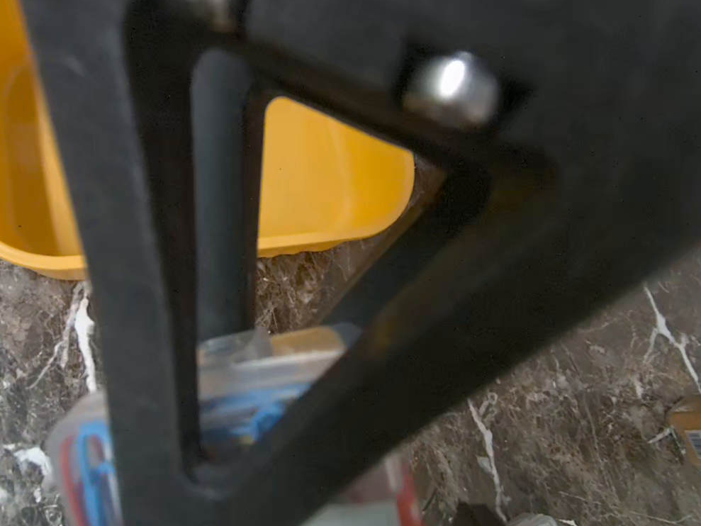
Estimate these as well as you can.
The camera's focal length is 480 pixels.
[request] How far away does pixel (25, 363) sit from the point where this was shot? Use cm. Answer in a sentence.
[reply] Measured from the camera, pixel (25, 363) is 23.3 centimetres away.
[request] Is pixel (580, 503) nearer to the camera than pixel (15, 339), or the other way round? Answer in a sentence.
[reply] Pixel (15, 339) and pixel (580, 503) differ in depth, and the closer of them is pixel (15, 339).
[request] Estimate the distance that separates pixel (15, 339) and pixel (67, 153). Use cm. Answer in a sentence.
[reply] A string stretched from pixel (15, 339) to pixel (67, 153) would measure 25.2 centimetres.
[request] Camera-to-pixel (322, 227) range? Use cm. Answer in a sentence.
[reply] From the viewpoint of this photo, pixel (322, 227) is 32.5 centimetres away.
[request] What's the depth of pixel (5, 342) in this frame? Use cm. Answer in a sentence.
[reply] The distance from the camera to pixel (5, 342) comes out to 23.1 centimetres.
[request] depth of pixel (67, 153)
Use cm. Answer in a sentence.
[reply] Along the camera's viewing axis, pixel (67, 153) is 4.0 centimetres out.
